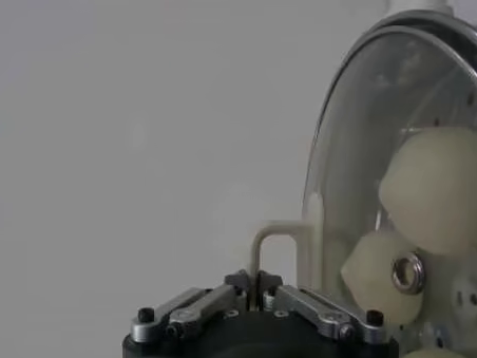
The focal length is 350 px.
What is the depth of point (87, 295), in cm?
53.8
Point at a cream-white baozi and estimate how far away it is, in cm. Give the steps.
Pixel: (442, 184)
Edges: (418, 245), (475, 132)
Span in pixels = sqrt((475 - 418)^2 + (245 - 132)^2) = 127 px
True span: about 6.4 cm
Depth = focal length * true span / span in pixels = 350 * 6.4 / 127 = 17.6 cm
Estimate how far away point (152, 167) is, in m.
0.560
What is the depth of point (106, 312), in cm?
53.8
